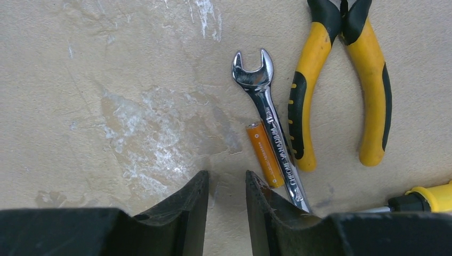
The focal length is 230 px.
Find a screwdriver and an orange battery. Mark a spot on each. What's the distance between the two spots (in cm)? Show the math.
Screwdriver: pixel (422, 199), depth ≈ 14.2 cm
Orange battery: pixel (255, 129), depth ≈ 14.0 cm
Difference across the image ≈ 11.4 cm
Depth difference = 14.2 − 14.0 = 0.2 cm
Straight-line distance = √(difference across the image² + depth difference²) = √(11.4² + 0.2²) = 11.4 cm
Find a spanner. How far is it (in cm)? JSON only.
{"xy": [253, 80], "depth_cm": 13.5}
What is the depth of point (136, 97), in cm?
14.1
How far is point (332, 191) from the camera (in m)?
0.156
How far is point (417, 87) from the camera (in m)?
0.140
